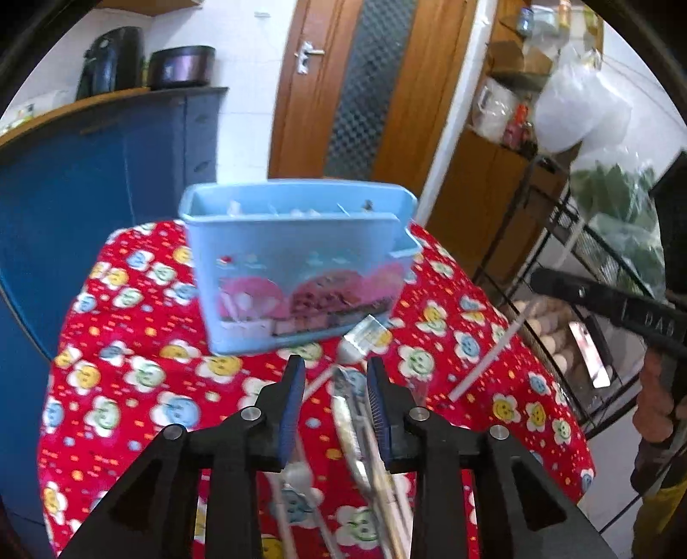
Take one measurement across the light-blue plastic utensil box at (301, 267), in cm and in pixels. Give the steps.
Actual size ≈ 14.1 cm
Opposite edges: (296, 180), (307, 342)
Size in pixels = √((307 − 296)² + (342 − 180)²) = 162 px
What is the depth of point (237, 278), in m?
0.169
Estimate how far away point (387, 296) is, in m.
0.253
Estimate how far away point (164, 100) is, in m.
0.527
